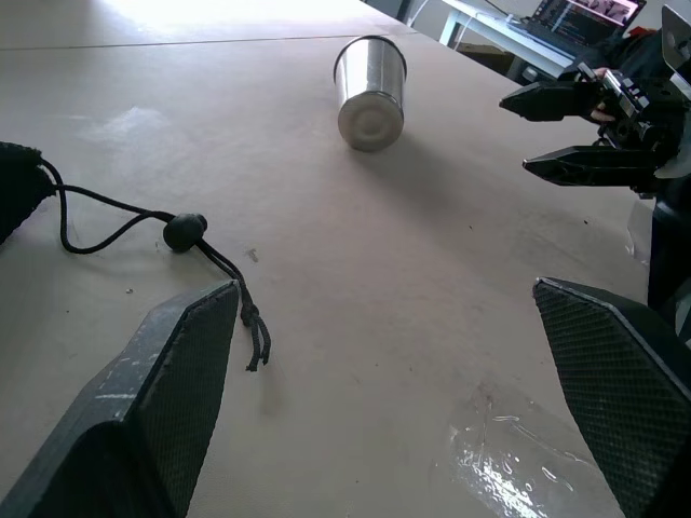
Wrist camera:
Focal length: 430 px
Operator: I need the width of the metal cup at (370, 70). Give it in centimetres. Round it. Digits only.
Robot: 5
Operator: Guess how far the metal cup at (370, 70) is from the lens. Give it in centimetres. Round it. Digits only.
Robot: 29
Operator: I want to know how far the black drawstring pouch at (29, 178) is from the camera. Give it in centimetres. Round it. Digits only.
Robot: 16
